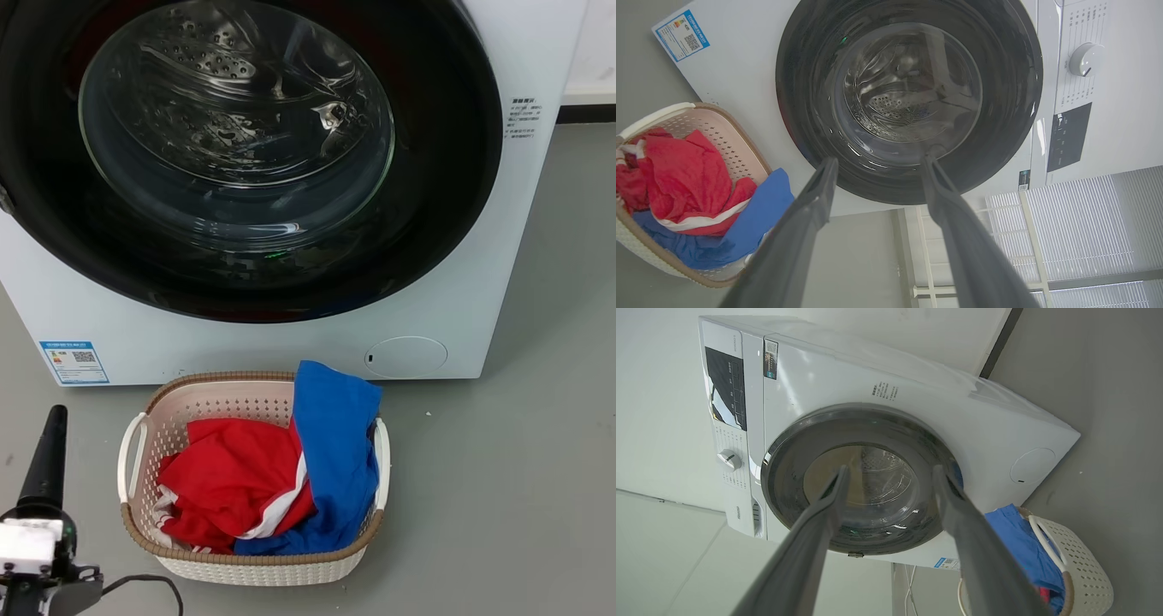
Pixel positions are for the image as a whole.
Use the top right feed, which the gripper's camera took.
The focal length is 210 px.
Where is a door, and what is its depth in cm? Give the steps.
Location: (1000, 86)
Endpoints: (778, 102), (1039, 102)
Apparent size = 1039 − 778 = 261 px
True size ≈ 49.1 cm
Distance from the camera = focal length × true size ÷ apparent size = 210 × 49.1 ÷ 261 = 39.5 cm
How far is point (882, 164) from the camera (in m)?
0.522
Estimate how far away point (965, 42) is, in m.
0.354
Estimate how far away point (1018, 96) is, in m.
0.366
